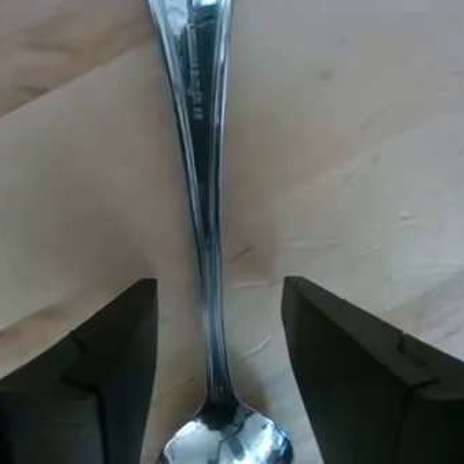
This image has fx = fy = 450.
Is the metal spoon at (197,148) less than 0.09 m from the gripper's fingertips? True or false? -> True.
